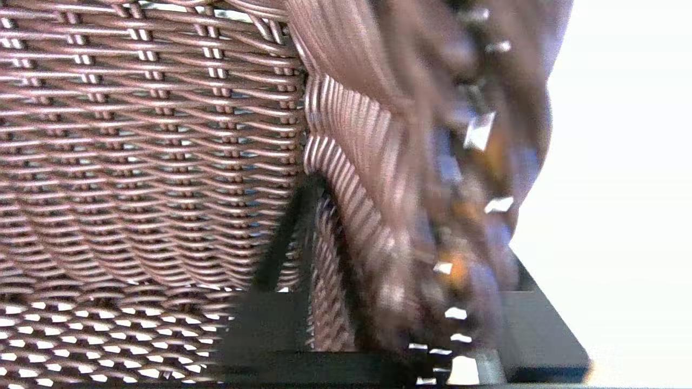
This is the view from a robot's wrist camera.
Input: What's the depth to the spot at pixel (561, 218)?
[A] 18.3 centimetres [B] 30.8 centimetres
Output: A
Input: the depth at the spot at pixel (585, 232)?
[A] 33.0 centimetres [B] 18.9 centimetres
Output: B
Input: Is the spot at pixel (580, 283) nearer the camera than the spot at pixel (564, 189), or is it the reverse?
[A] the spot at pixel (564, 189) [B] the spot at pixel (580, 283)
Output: A
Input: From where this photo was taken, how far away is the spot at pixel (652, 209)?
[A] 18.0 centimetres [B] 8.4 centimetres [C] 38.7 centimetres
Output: A
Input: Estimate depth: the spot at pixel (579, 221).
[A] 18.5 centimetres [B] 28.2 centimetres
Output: A
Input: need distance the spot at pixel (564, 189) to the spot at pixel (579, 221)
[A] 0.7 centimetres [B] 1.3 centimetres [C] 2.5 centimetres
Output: C
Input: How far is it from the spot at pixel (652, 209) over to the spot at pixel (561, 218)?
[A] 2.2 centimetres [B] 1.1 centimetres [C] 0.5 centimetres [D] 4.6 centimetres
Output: D
